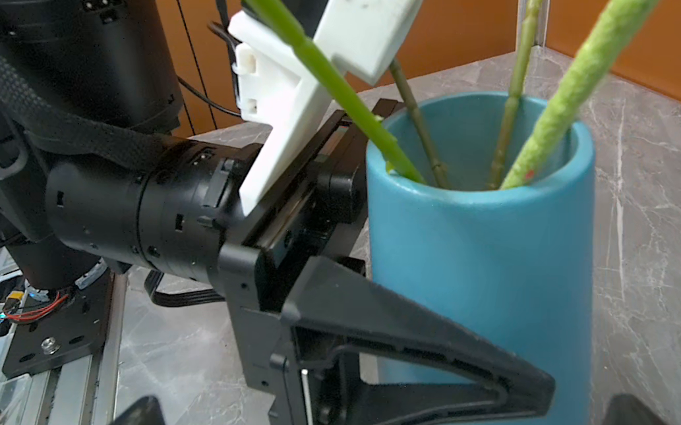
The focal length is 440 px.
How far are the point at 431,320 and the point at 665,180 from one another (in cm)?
44.7

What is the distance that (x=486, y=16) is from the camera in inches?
31.20

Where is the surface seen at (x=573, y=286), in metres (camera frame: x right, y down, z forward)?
(0.074, 0.022, 0.136)

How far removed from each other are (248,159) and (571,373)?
14.0cm

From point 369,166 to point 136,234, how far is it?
0.329ft

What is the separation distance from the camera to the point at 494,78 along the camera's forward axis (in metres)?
0.698

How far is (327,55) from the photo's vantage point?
0.121m

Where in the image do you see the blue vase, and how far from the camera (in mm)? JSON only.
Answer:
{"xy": [486, 274], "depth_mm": 128}

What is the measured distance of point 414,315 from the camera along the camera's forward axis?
0.434 feet

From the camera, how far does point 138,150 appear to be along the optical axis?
0.176 m

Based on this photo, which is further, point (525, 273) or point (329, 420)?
point (329, 420)

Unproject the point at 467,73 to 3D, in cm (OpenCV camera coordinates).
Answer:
(21.9, -22.5, 72.5)

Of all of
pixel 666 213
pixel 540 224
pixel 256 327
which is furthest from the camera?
pixel 666 213

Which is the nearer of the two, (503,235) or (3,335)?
(503,235)

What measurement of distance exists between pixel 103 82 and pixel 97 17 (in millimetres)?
21

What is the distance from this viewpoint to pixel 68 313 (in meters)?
0.420

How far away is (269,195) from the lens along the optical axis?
0.535 feet

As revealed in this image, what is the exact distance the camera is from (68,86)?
15.8 centimetres
